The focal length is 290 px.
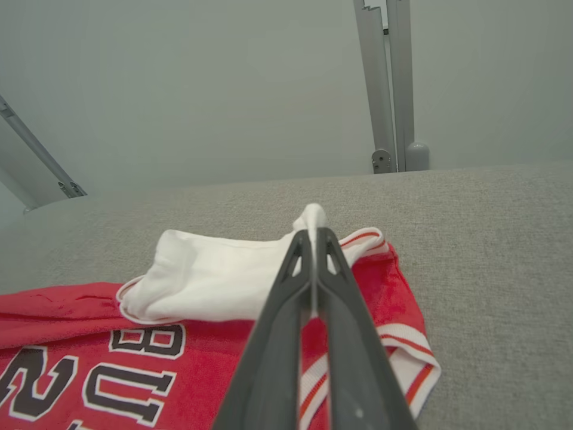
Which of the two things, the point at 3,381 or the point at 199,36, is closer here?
the point at 3,381

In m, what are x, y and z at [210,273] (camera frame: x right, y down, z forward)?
(-0.038, 0.030, 0.152)

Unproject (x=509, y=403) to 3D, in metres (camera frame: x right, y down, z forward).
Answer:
(0.093, 0.079, 0.115)

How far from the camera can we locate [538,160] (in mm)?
466

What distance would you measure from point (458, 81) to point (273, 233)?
0.403 metres

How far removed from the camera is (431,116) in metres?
0.488

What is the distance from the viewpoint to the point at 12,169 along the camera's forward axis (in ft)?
2.838

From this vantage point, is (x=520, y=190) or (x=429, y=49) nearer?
(x=520, y=190)

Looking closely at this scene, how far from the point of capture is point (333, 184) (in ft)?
1.006

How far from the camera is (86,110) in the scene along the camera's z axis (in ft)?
2.418

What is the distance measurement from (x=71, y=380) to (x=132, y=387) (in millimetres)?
52

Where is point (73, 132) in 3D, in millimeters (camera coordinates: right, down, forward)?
(-575, -222, 810)

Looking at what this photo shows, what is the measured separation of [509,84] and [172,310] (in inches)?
20.90

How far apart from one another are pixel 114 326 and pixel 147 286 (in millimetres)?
74

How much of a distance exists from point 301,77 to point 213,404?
50.0 cm

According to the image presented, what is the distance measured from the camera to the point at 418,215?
0.219 m

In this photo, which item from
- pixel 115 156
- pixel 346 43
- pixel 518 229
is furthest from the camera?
pixel 115 156

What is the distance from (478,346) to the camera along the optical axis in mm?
134

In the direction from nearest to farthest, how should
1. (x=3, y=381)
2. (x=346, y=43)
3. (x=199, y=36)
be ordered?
(x=3, y=381) → (x=346, y=43) → (x=199, y=36)

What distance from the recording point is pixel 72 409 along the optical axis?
0.571ft

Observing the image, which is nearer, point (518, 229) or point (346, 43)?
point (518, 229)

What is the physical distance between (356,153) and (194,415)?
20.41 inches

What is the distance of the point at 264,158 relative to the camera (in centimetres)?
65.6
